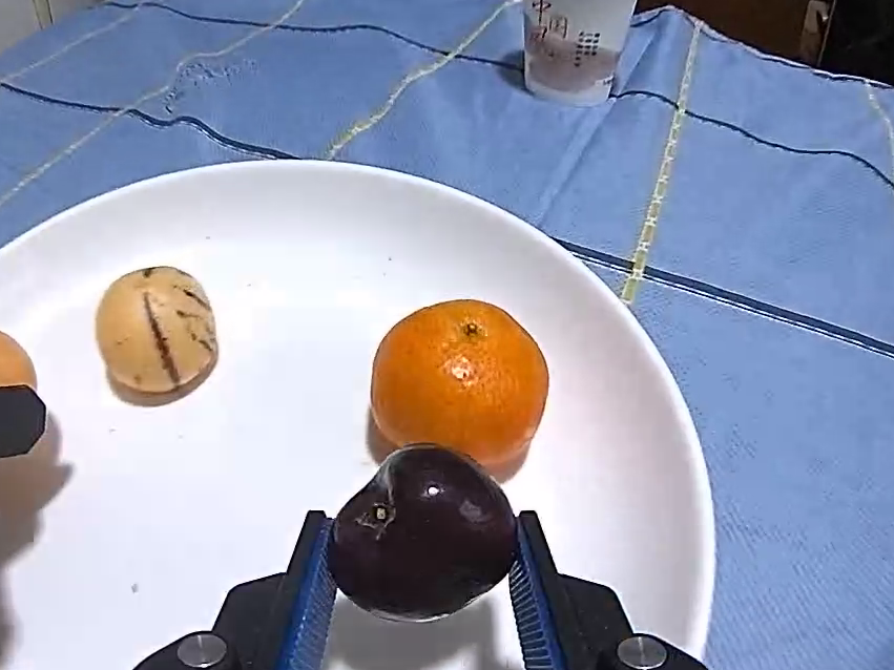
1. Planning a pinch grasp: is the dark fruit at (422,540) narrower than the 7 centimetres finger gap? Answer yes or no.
yes
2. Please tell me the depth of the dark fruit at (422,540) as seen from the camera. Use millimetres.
Roughly 105 millimetres from the viewpoint.
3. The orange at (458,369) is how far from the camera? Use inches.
About 6.2 inches.
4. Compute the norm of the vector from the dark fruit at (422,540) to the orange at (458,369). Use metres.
It's about 0.062 metres.
